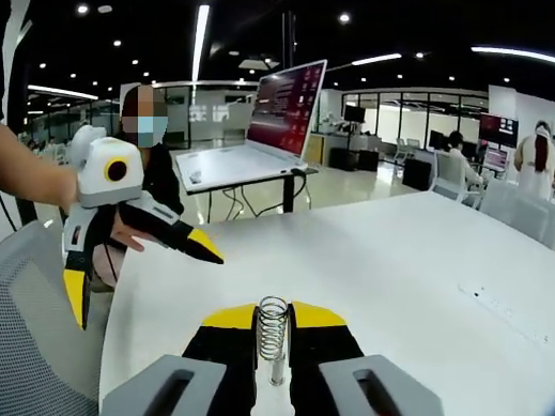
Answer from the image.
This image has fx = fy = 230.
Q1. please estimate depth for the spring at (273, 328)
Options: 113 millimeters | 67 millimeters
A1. 113 millimeters

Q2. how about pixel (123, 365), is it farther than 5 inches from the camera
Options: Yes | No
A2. Yes

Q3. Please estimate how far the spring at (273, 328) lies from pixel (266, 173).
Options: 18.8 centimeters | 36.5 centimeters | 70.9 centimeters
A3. 36.5 centimeters

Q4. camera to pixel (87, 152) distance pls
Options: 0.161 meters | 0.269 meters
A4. 0.161 meters

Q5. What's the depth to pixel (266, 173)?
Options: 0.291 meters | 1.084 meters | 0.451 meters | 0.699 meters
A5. 0.451 meters

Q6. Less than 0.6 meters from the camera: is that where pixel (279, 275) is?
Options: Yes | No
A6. Yes

